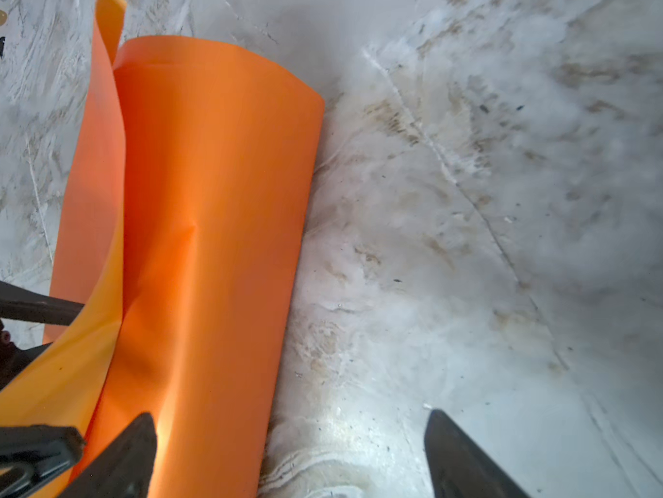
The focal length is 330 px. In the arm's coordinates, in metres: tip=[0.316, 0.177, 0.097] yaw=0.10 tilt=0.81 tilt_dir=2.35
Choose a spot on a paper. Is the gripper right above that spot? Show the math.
Paper: pixel (211, 206)
Going straight down, the gripper lands at: (383, 372)
Gap right in the picture: about -0.046 m
Gap up in the picture: about 0.070 m
Picture right, in the arm's axes = (cos(yaw), sin(yaw)) = (cos(0.10), sin(0.10)) = (0.995, 0.100)
Picture up, in the arm's axes = (-sin(yaw), cos(yaw)) = (-0.100, 0.995)
Move = gap right * picture right + gap up * picture up = -0.046 * (0.995, 0.100) + 0.070 * (-0.100, 0.995) = (-0.053, 0.065) m
Target = tip + move = (0.316, 0.177) + (-0.053, 0.065) = (0.263, 0.242) m
Distance to move = sqrt((-0.053)^2 + 0.065^2) = 0.084 m
Lined up (within 0.02 m)? 0.084 >= 0.02, so no
